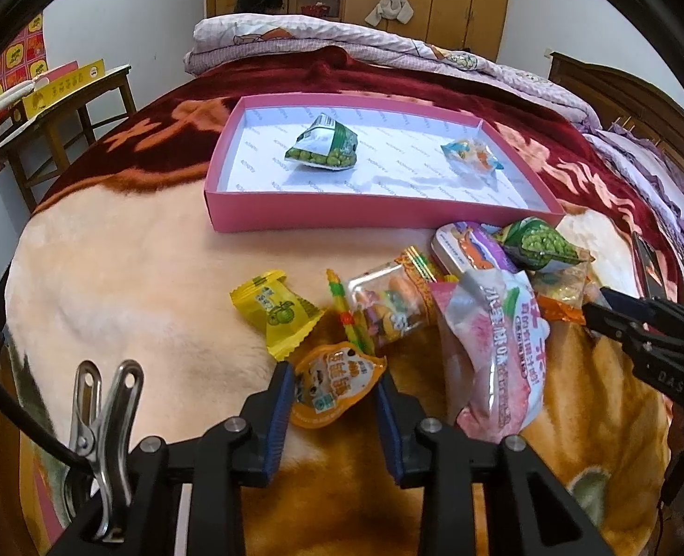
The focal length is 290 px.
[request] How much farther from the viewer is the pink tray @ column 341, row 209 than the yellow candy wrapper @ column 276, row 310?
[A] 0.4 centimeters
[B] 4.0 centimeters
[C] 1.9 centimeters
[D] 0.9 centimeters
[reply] B
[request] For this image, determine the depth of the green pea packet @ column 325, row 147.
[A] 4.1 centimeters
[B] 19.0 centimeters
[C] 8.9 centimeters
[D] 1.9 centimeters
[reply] B
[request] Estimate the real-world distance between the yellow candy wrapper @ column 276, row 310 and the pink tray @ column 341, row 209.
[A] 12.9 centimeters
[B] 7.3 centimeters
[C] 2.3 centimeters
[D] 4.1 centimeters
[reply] B
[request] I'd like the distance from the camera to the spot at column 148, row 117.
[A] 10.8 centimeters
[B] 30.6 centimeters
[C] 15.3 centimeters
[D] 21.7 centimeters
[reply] B
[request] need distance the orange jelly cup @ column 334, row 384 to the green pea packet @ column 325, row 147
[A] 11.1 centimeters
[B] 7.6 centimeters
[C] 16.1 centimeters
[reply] C
